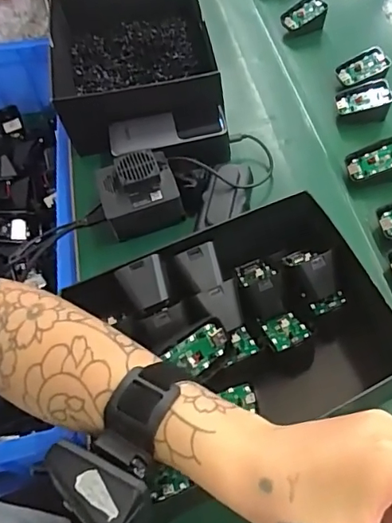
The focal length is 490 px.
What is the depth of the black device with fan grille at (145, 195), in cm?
52.3
